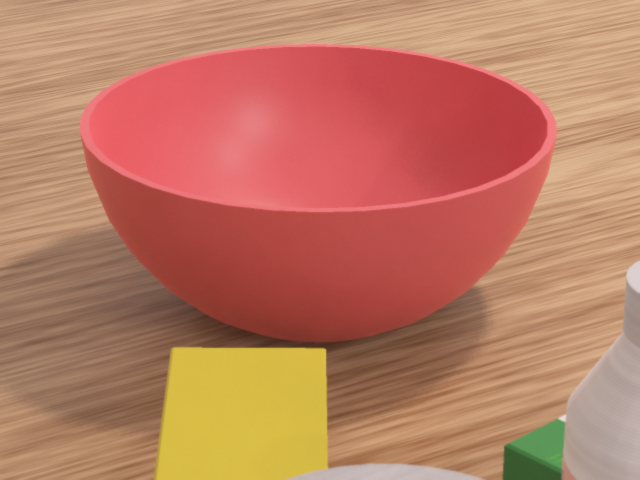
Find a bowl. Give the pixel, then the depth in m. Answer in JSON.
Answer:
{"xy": [317, 158], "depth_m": 0.774}

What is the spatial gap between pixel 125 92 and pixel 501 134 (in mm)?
134

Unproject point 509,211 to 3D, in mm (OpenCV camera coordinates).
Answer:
(60, -9, 661)

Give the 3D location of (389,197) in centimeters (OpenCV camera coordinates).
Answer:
(2.5, -1.6, 76.5)

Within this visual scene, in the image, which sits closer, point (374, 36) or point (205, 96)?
point (205, 96)

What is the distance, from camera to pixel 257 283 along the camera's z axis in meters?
0.648

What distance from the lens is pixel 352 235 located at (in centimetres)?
63.3

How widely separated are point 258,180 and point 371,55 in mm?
62

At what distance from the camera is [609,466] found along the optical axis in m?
0.469

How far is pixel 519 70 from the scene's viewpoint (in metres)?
0.950

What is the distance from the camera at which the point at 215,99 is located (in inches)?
30.12

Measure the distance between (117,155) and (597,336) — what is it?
0.177 metres

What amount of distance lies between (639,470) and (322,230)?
0.621 feet

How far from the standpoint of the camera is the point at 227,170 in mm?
765

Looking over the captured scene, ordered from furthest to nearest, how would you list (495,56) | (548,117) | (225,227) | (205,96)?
(495,56)
(205,96)
(548,117)
(225,227)

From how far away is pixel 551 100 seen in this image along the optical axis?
91.4 cm

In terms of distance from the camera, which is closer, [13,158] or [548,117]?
[548,117]

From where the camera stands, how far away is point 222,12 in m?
1.026
